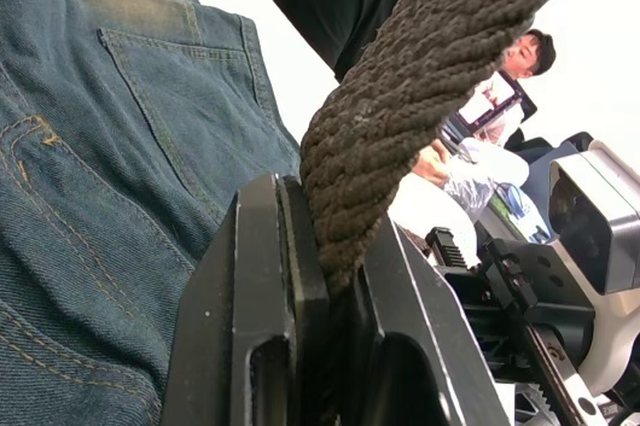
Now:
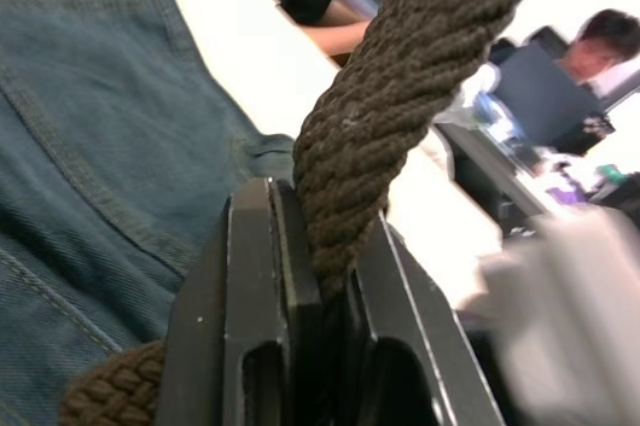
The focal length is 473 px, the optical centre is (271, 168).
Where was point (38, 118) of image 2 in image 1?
[162, 130]
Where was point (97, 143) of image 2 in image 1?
[200, 157]
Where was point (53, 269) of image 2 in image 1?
[174, 237]
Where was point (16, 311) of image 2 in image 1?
[151, 258]
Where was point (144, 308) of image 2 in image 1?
hidden
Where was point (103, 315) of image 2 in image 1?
hidden
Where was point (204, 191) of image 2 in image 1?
hidden
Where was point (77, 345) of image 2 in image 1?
hidden
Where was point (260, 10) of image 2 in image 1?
[322, 78]
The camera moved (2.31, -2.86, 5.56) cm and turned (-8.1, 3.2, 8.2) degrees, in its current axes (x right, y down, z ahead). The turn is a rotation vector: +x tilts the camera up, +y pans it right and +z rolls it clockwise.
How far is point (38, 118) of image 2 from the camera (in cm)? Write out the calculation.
In image 1: (162, 130)
Lens distortion: small
Corrected for the turn = (162, 130) rotated by (8.1, -3.2, -8.2) degrees = (122, 79)
Shift in x = 122 − 38 = 84 px
Pixels from centre = 122 − 271 = -149 px
Depth = (focal length × move right − pixels from centre × move ahead) / shift = (473 × 2.31 − (-149) × 5.56) / 84 = (1092.63 − (-828.44)) / 84 = 1921.07 / 84 = 22.9 cm
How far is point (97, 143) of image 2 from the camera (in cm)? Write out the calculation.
In image 1: (200, 157)
Lens distortion: small
Corrected for the turn = (200, 157) rotated by (8.1, -3.2, -8.2) degrees = (166, 102)
Shift in x = 166 − 97 = 69 px
Pixels from centre = 166 − 271 = -105 px
Depth = (focal length × move right − pixels from centre × move ahead) / shift = (473 × 2.31 − (-105) × 5.56) / 69 = (1092.63 − (-583.8)) / 69 = 1676.43 / 69 = 24.3 cm
